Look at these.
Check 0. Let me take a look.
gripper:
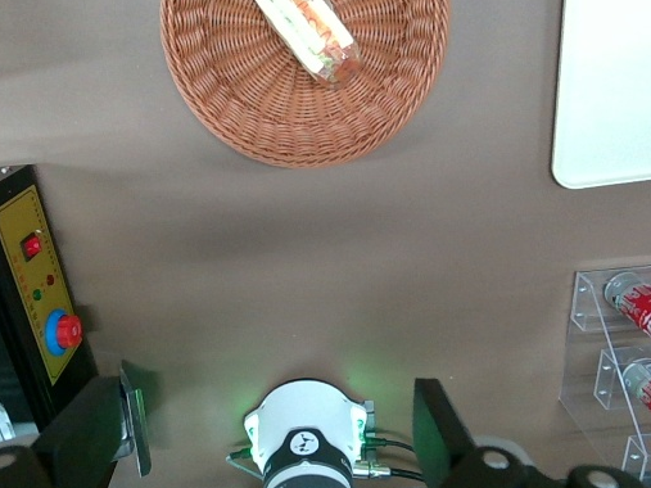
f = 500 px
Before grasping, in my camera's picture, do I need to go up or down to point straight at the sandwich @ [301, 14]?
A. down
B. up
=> B. up
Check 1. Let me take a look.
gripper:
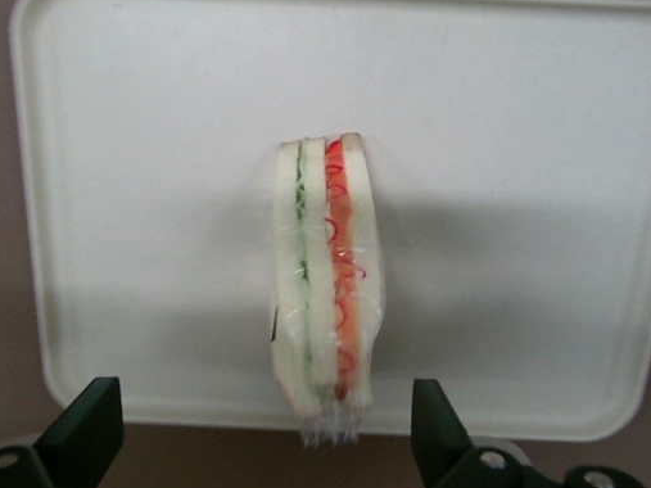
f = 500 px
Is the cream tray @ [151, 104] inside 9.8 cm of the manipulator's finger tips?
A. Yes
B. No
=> B. No
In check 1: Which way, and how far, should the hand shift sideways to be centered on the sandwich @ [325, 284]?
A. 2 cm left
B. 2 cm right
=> B. 2 cm right
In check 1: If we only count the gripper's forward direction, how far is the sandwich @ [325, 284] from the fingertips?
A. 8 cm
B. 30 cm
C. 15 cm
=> A. 8 cm
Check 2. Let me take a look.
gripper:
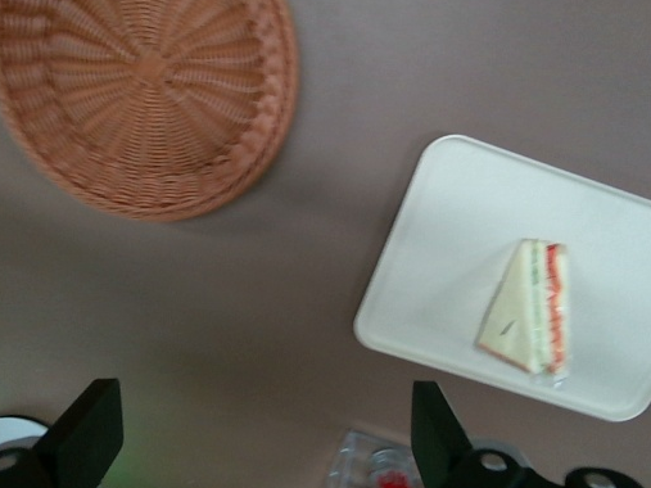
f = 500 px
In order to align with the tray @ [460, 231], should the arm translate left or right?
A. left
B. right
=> B. right
